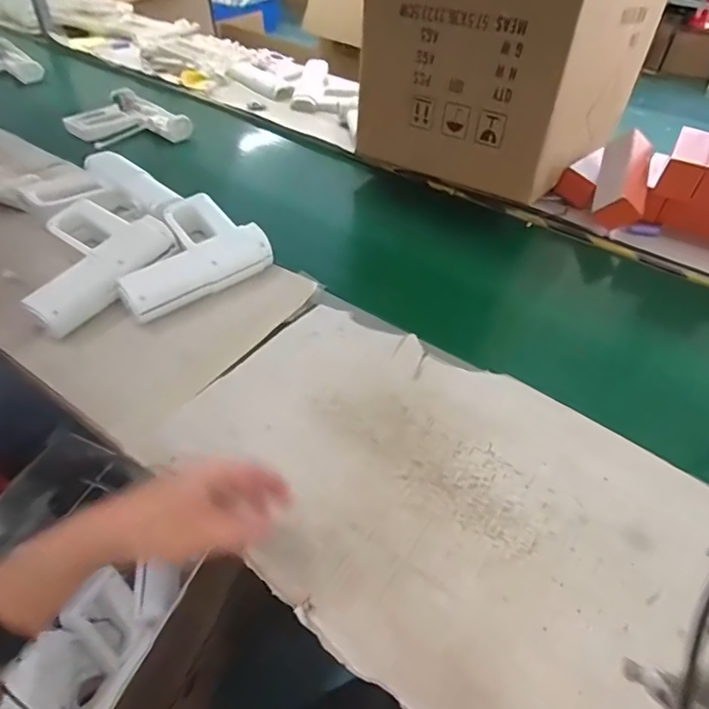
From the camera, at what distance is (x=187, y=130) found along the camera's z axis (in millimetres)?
1146

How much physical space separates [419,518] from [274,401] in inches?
8.45

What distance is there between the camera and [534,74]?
30.08 inches

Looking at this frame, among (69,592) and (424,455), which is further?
(424,455)

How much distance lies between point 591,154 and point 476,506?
2.550 ft

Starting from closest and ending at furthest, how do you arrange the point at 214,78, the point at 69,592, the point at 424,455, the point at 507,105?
the point at 69,592, the point at 424,455, the point at 507,105, the point at 214,78

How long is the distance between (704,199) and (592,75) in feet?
0.913

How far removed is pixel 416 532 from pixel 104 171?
767 mm

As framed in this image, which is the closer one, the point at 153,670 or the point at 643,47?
the point at 153,670

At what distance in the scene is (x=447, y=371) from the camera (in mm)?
637

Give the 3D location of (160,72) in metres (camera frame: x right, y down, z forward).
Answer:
(-0.525, -0.765, 1.412)

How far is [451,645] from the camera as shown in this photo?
0.439 m

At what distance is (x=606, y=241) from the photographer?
89.5cm

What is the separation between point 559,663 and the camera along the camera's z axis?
0.424m

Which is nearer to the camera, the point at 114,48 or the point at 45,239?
the point at 45,239

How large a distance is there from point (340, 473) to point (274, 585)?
0.428 ft

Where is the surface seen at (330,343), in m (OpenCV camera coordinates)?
(-0.031, -0.014, 0.679)

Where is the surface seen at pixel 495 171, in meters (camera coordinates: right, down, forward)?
(0.240, -0.313, 0.871)

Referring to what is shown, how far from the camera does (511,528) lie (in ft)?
1.662

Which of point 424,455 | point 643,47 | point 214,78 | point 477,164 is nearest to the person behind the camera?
point 424,455

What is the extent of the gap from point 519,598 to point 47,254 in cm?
78.1

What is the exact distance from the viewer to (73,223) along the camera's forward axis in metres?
0.810

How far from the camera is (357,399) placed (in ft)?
2.026
